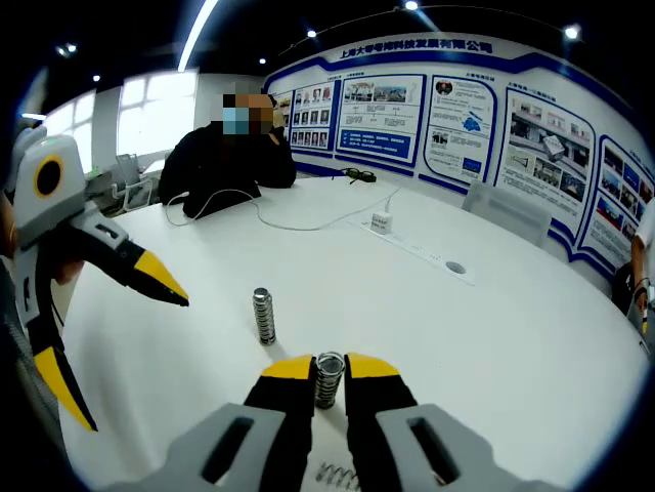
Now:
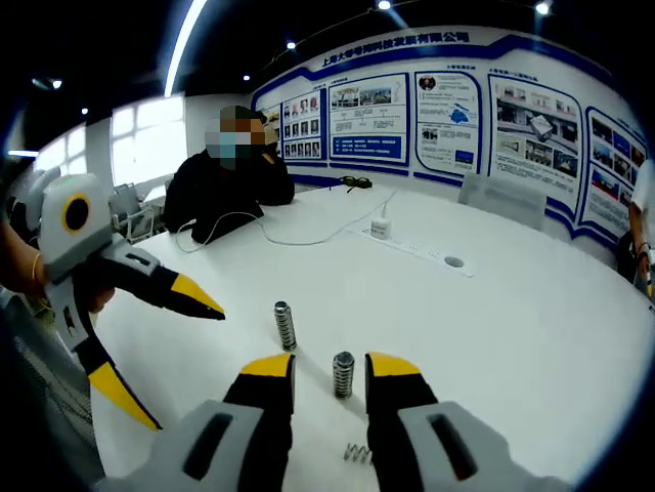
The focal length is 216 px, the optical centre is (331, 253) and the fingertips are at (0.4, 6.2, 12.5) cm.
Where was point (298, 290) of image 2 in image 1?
[284, 277]
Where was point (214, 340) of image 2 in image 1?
[184, 328]
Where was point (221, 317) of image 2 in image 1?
[184, 303]
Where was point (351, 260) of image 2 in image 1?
[347, 252]
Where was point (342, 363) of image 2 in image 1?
[329, 372]
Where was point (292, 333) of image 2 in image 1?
[271, 326]
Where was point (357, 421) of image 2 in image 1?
[335, 436]
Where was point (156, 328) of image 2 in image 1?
[124, 308]
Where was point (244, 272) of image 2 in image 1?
[229, 252]
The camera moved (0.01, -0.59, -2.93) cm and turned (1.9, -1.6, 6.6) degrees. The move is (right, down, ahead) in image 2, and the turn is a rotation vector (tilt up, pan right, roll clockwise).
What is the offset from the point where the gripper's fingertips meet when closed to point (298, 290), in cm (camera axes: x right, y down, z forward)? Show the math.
Same point in image 1: (284, 277)
Lens distortion: small
With the camera's turn undone = (284, 277) rotated by (-1.9, 1.6, -6.6) degrees = (294, 289)
Shift in x = 294 - 298 = -4 px, too small to triangulate
Estimated depth ≈ 29.9 cm
Right of the camera = (x - centre x) × depth / focal length = (298 - 331) × 29.9 / 216 = -4.6 cm
Down from the camera = (y - centre y) × depth / focal length = (290 - 253) × 29.9 / 216 = 5.1 cm
From the fingertips = (right, down, depth) - fingertips = (-4.6, 5.1, 29.9) - (0.4, 6.2, 12.5) = (-5.0, -1.1, 17.4) cm
Between the fingers? no
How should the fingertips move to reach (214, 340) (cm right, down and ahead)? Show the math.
Same point in image 1: (184, 328)
Lens distortion: too large to triangulate
Estimated depth ≈ 20.8 cm
Right of the camera ≈ -13.5 cm
Down from the camera ≈ 10.1 cm
From the fingertips = (right, down, depth) - fingertips = (-13.5, 10.1, 20.8) - (0.4, 6.2, 12.5) = (-13.9, 3.9, 8.3) cm
Between the fingers? no
